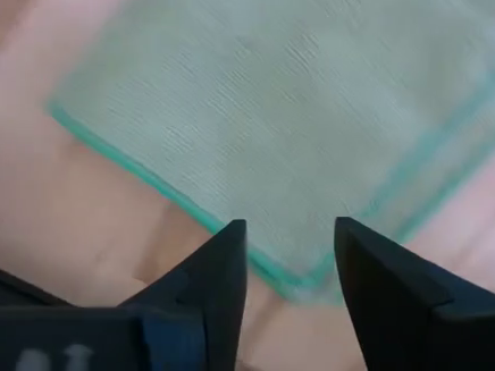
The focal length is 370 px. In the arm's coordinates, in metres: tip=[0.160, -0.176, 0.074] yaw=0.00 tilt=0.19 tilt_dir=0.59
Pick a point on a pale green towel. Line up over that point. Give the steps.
Pale green towel: at (303, 91)
Going straight down, the gripper lands at: (250, 167)
Error right in the picture: about 0.027 m
Error up in the picture: about 0.039 m
Picture right, in the arm's axes = (cos(yaw), sin(yaw)) = (cos(0.00), sin(0.00)) = (1.000, 0.000)
Picture up, in the arm's axes = (-sin(yaw), cos(yaw)) = (0.000, 1.000)
Move = error right * picture right + error up * picture up = 0.027 * (1.000, 0.000) + 0.039 * (0.000, 1.000) = (0.027, 0.039) m
New position = tip + move = (0.160, -0.176) + (0.027, 0.039) = (0.187, -0.137) m
Distance to move = sqrt(0.027^2 + 0.039^2) = 0.047 m
Lined up already (within 0.02 m)? 0.047 >= 0.02, so no
